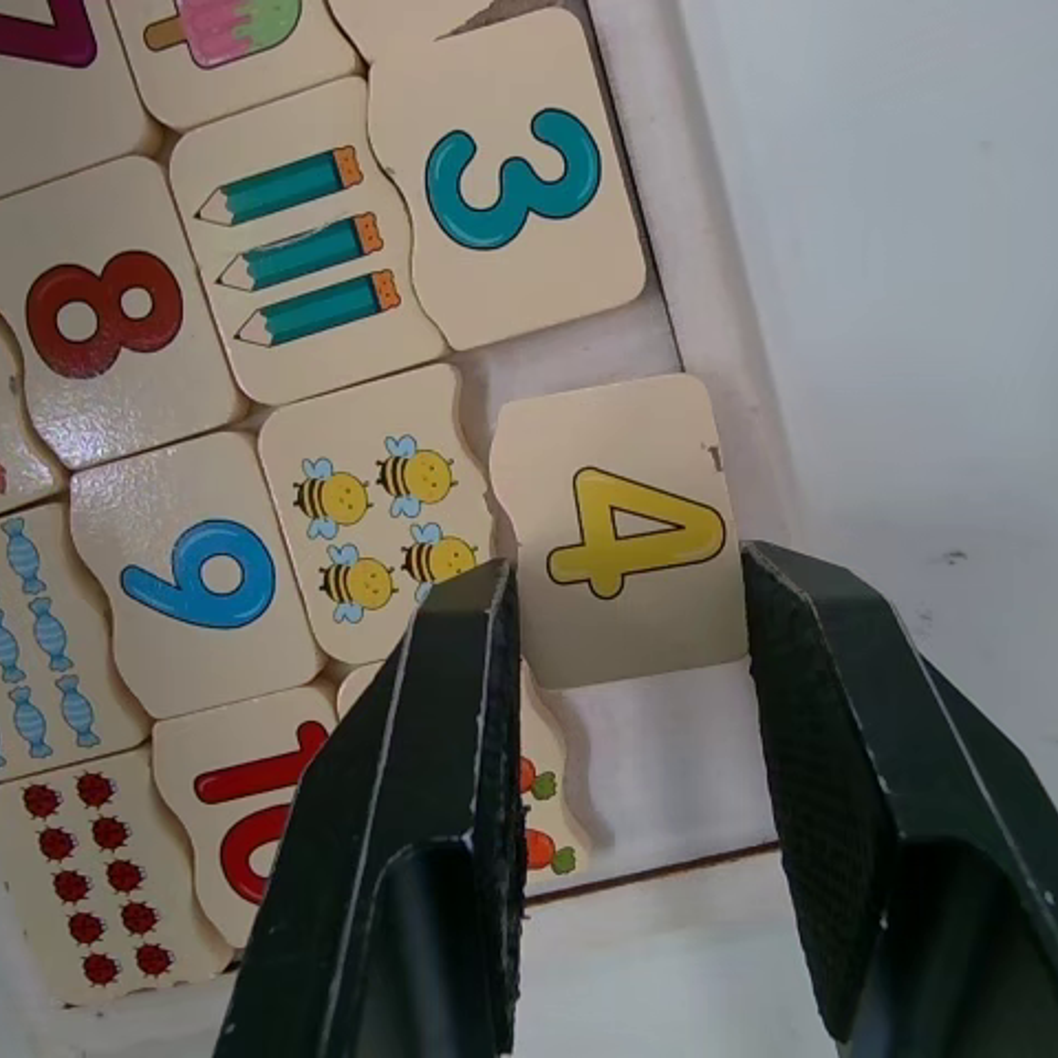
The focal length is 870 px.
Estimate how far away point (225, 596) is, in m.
0.119
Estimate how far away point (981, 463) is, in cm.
11.1
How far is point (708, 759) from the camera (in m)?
0.121
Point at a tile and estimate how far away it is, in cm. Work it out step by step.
Location: (87, 265)
Edge pixels: (55, 183), (150, 446)
Span in the image = √((150 - 55)² + (446 - 183)²) = 280 px
Physical span ≈ 3.6 cm
Depth = focal length · physical span / span in the image = 870 · 3.6 / 280 = 11.2 cm
